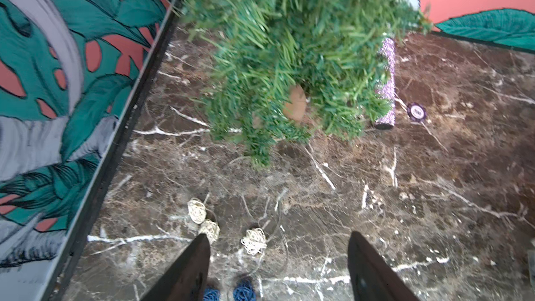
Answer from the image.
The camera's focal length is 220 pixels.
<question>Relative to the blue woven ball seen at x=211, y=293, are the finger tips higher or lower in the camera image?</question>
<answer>In the camera image, the finger tips appear higher than the blue woven ball seen at x=211, y=293.</answer>
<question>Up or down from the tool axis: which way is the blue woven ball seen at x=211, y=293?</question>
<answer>You'd move down.</answer>
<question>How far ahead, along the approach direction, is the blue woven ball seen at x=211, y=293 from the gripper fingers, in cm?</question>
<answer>About 11 cm along the axis.</answer>
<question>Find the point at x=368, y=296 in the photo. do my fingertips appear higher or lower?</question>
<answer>The fingertips are higher in the photo.</answer>
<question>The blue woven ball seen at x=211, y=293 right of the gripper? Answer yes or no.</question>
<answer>No</answer>
